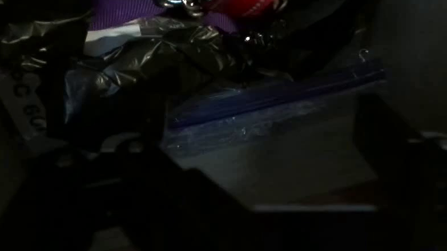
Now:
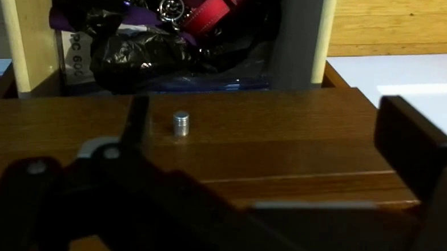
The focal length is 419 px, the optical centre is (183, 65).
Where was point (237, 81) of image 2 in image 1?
[324, 80]
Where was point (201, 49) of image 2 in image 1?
[249, 37]
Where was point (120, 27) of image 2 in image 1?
[89, 38]
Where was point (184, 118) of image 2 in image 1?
out of view
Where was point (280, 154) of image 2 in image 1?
out of view
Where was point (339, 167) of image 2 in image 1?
out of view
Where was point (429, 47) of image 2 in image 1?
out of view
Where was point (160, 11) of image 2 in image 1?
out of view
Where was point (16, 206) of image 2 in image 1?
on the gripper
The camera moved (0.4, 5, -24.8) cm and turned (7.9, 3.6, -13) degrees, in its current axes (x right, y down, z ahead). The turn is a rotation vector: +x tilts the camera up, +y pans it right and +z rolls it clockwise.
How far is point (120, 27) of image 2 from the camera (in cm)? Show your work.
Same point in image 1: (89, 38)
Lens distortion: small
Without the rotation = (89, 38) rotated by (-7.9, -3.6, 13) degrees = (64, 72)
Shift in x = 64 − 120 = -56 px
Pixels from centre = 64 − 183 = -119 px
Depth = (focal length × move right − pixels from centre × move ahead) / shift = (419 × 0.4 − (-119) × (-24.8)) / (-56) = (167.6 − 2951.2) / (-56) = -2783.6 / (-56) = 49.7 cm
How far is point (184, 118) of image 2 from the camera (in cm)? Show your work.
Same point in image 1: out of view, so can't triangulate
Depth ≈ 32.2 cm
